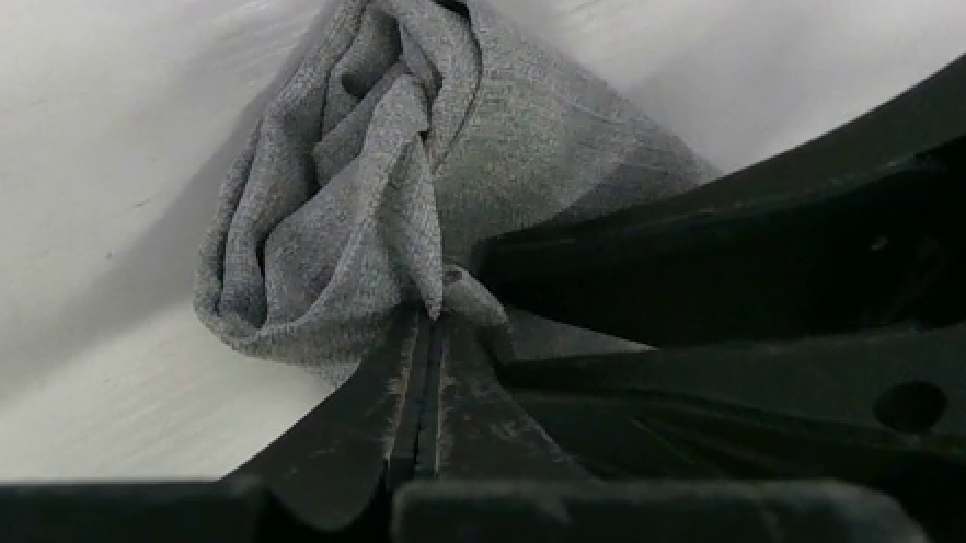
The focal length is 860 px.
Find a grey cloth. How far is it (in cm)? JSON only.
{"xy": [430, 132], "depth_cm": 15.3}
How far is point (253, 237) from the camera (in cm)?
15.5
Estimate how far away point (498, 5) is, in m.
0.178
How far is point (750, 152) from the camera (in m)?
0.230
